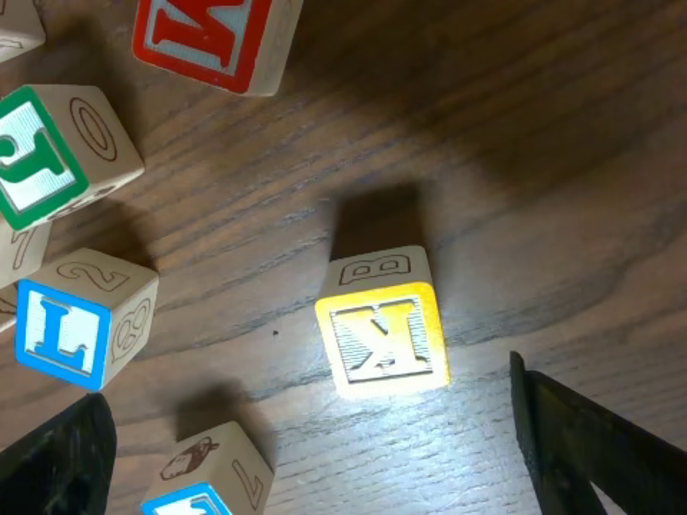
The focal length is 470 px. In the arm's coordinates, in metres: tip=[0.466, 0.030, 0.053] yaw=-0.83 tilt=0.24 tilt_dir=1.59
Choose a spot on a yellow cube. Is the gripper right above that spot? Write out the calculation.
Yellow cube: pixel (378, 314)
Going straight down, the gripper lands at: (322, 357)
Gap right in the image ≈ 0.014 m
Gap up in the image ≈ 0.014 m
Image right, in the arm's axes = (cos(yaw), sin(yaw)) = (cos(-0.83), sin(-0.83)) = (0.675, -0.738)
Image up, in the arm's axes = (-sin(yaw), cos(yaw)) = (0.738, 0.675)
Move = gap right * image right + gap up * image up = 0.014 * (0.675, -0.738) + 0.014 * (0.738, 0.675) = (0.020, -0.001) m
Goal = tip + move = (0.466, 0.030) + (0.020, -0.001) = (0.486, 0.029) m
Distance to move = sqrt(0.020^2 + (-0.001)^2) = 0.02002 m
Lined up (within 0.02 m)? 0.02002 >= 0.02, so no
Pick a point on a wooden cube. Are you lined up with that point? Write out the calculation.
Wooden cube: pixel (88, 298)
Going straight down, the gripper lands at: (322, 357)
Gap right in the image ≈ -0.068 m
Gap up in the image ≈ 0.012 m
Image right, in the arm's axes = (cos(yaw), sin(yaw)) = (cos(-0.83), sin(-0.83)) = (0.675, -0.738)
Image up, in the arm's axes = (-sin(yaw), cos(yaw)) = (0.738, 0.675)
Move = gap right * image right + gap up * image up = -0.068 * (0.675, -0.738) + 0.012 * (0.738, 0.675) = (-0.037, 0.058) m
Goal = tip + move = (0.466, 0.030) + (-0.037, 0.058) = (0.429, 0.088) m
Distance to move = sqrt((-0.037)^2 + 0.058^2) = 0.069 m
Lined up (within 0.02 m)? 0.069 >= 0.02, so no
